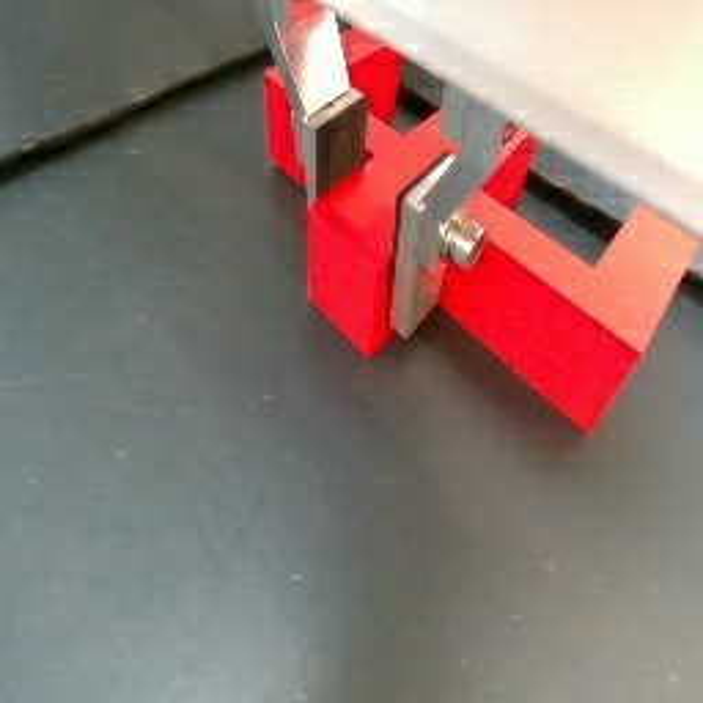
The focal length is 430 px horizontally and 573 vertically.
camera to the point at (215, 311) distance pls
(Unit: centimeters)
I'd say 15.3 centimeters.
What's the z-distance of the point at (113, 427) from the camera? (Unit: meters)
Its depth is about 0.128 meters.
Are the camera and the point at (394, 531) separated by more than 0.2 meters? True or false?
false
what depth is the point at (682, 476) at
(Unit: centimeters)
Estimated at 12.7 centimeters.
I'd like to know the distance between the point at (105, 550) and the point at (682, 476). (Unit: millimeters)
~164 millimeters
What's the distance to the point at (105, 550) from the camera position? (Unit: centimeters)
It's about 11.0 centimeters away.
